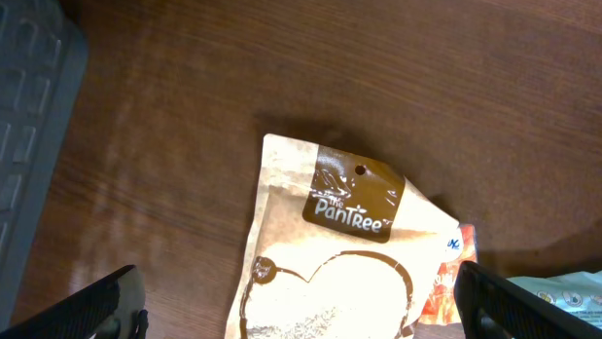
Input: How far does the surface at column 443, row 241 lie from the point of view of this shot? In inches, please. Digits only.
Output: 9.4
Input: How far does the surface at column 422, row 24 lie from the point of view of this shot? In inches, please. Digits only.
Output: 10.8
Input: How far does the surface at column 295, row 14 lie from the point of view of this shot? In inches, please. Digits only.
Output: 10.9
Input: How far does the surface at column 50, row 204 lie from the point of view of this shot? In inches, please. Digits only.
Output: 10.9
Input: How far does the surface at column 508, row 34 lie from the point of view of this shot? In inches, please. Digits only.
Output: 10.7
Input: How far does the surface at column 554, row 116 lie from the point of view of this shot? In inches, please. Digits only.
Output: 10.6
